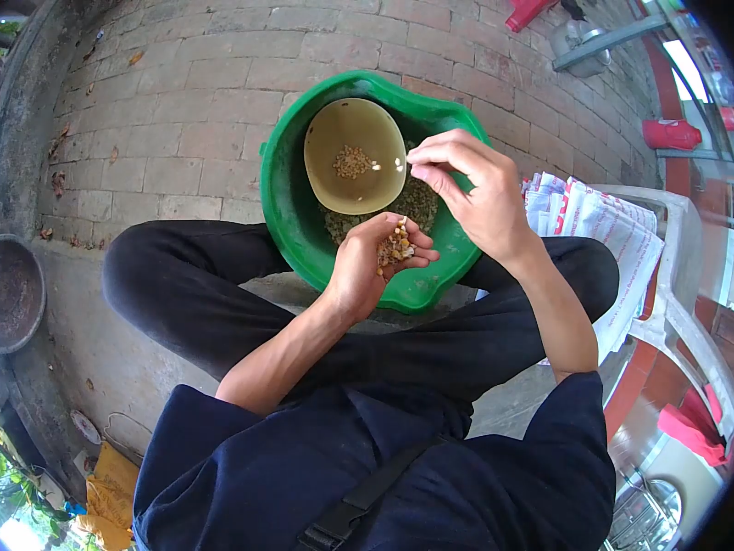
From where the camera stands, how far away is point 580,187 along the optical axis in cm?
41.9

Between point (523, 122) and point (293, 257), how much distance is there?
2.483 feet

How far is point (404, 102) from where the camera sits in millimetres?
460

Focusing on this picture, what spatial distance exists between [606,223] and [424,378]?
1.496 feet

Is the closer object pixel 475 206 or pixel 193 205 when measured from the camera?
pixel 475 206

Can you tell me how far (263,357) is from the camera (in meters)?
0.306

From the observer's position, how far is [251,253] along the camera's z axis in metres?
0.465

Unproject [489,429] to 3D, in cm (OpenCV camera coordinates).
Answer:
(44.4, 53.8, 82.2)

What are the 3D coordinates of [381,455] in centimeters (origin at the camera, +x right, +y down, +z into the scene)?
(1.8, 18.0, 24.2)

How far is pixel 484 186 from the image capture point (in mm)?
202

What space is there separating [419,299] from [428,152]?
0.363 meters

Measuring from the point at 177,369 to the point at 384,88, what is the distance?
88.7cm

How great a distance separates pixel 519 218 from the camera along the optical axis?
21.2 cm

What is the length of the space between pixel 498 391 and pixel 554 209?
0.598 metres

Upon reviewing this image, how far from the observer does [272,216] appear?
1.572 feet

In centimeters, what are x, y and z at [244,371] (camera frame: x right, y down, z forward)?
(-14.9, 11.9, 31.0)

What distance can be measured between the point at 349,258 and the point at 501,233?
147 mm

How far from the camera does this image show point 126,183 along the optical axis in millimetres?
561

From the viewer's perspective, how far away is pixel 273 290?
666 millimetres
